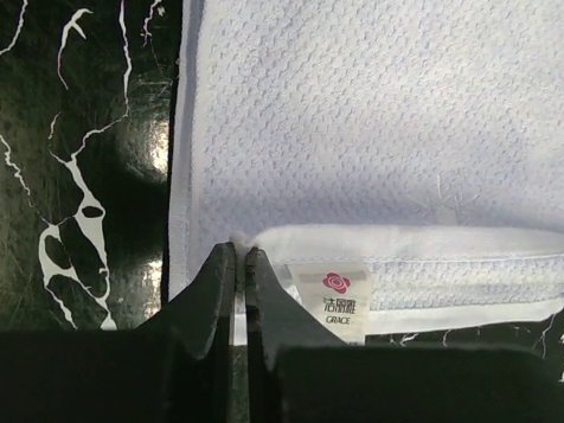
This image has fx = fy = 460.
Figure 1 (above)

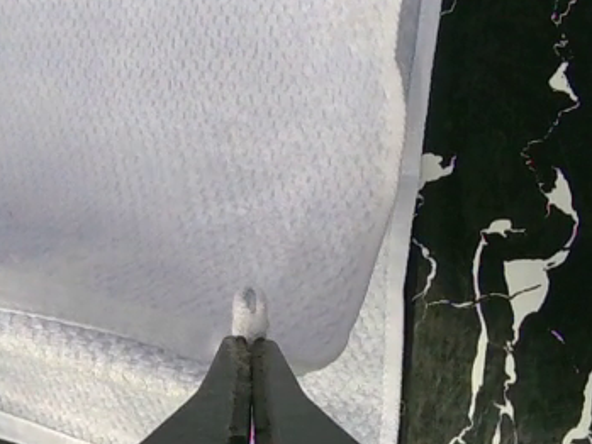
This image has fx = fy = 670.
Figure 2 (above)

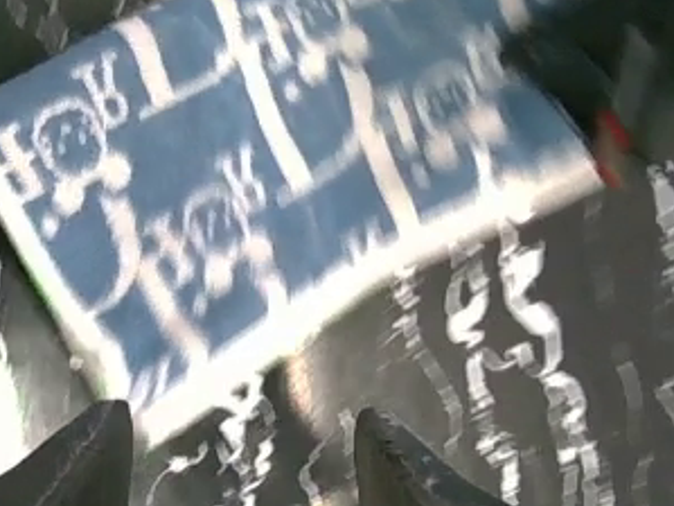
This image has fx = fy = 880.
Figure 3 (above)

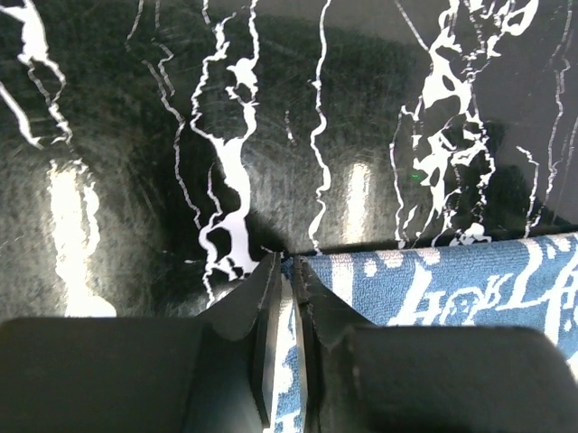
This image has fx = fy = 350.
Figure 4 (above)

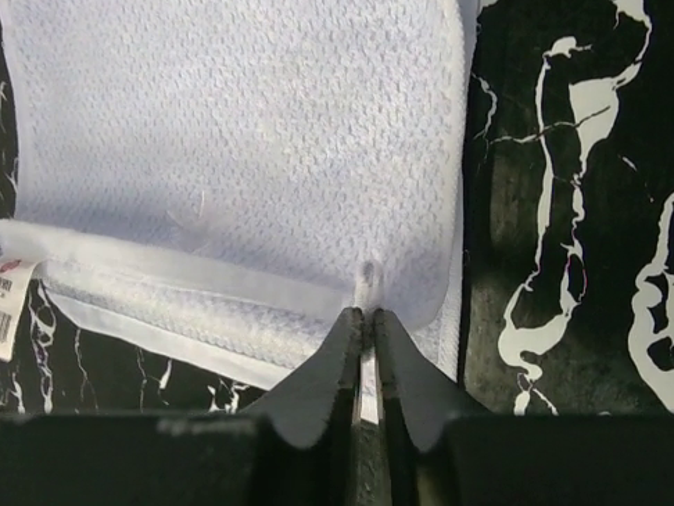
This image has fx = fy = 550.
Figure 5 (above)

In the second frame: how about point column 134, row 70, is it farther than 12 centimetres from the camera yes
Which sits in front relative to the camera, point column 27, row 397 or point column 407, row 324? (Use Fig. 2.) point column 407, row 324
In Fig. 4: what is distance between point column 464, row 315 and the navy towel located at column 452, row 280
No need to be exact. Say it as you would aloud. three centimetres
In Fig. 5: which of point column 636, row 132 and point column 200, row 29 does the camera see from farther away point column 200, row 29
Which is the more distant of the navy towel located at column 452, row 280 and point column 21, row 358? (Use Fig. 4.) the navy towel located at column 452, row 280
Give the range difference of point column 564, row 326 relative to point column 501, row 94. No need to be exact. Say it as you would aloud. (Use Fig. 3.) eight centimetres
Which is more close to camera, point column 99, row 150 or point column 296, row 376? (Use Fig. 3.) point column 99, row 150
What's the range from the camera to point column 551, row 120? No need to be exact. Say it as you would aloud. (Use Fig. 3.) thirty-nine centimetres
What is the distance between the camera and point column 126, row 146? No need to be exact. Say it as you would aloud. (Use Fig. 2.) twenty-five centimetres
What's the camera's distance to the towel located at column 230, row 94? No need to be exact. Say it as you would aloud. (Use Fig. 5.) twenty-one centimetres
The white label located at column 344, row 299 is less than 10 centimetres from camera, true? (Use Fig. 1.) no
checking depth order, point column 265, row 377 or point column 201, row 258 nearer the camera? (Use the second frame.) point column 265, row 377
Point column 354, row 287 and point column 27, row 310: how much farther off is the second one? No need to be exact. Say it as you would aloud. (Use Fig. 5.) sixteen centimetres
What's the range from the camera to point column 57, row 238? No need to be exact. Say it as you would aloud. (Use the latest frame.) twenty-four centimetres
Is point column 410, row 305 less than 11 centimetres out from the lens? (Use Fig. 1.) no
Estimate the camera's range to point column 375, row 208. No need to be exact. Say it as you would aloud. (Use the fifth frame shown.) seventeen centimetres
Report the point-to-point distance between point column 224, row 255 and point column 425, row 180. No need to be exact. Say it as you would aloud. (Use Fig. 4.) ten centimetres
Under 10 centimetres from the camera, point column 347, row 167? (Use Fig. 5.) no
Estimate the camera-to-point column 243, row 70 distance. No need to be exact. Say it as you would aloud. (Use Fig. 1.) seventeen centimetres
